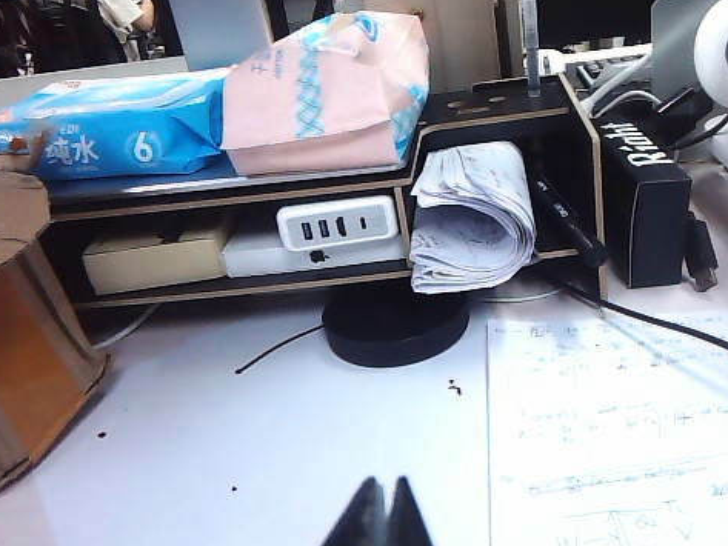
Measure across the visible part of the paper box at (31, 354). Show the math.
True size: about 15.9 cm
Edges: (31, 177), (31, 465)
Size in pixels = 465 - 177 = 288 px
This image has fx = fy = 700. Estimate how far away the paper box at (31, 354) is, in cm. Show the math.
Distance = focal length * true size / size in pixels = 700 * 15.9 / 288 = 38.6 cm
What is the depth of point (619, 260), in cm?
50.9
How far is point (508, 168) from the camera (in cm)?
47.2
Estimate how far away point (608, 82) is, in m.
0.710
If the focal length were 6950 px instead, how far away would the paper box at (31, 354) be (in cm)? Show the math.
Distance = focal length * true size / size in pixels = 6950 * 15.9 / 288 = 383.7 cm
